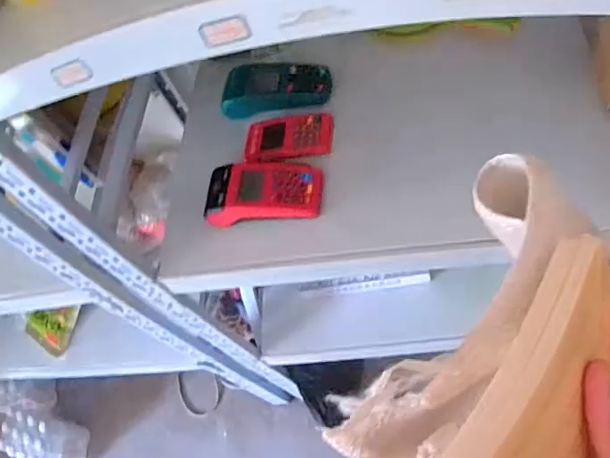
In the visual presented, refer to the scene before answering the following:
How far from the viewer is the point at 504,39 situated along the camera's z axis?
31.74 inches

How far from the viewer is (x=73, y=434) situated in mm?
1514

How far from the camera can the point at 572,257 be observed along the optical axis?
189 mm

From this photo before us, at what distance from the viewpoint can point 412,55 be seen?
82.5 cm

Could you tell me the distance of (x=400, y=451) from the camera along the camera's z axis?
217 millimetres

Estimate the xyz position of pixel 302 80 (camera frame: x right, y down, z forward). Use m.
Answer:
(-0.010, -0.227, 0.824)

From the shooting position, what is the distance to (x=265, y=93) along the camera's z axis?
2.718ft

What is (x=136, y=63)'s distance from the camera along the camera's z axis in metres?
0.398

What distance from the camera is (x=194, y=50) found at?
387 millimetres

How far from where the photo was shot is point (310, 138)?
0.786 m

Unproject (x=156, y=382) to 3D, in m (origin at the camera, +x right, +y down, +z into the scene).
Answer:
(-0.475, 0.455, 1.609)

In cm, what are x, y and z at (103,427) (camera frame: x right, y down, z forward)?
(-66.1, 59.2, 156.0)
